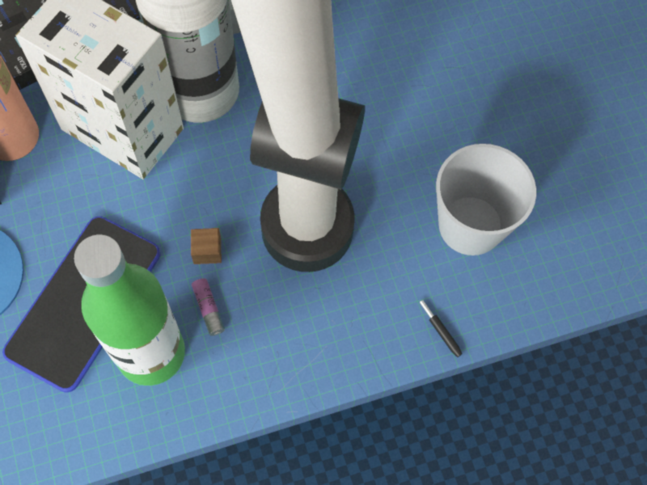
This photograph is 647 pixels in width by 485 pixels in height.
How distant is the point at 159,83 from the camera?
2.686 ft

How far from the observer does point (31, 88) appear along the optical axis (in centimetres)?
93.2

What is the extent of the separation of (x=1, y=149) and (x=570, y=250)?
52.6cm

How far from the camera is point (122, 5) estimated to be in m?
0.94

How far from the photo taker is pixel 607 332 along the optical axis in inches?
69.13

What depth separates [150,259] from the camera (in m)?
0.86

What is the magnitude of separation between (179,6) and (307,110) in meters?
0.22

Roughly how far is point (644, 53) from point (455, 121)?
8.17 inches

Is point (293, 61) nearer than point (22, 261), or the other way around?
point (293, 61)

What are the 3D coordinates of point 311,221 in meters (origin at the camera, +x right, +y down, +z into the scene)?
(-0.010, -0.017, 0.801)

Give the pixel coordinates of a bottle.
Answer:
[128, 313]

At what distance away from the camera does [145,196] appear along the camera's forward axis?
89.2 centimetres

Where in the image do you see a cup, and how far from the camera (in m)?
(483, 197), 0.889 m

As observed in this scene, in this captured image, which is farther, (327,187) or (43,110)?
(43,110)

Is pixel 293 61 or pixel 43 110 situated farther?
pixel 43 110

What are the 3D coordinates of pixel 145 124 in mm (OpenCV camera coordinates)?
(-154, -103, 836)

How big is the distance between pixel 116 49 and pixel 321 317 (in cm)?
28.6

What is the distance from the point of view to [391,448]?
5.481 ft

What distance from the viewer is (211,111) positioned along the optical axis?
2.981 ft
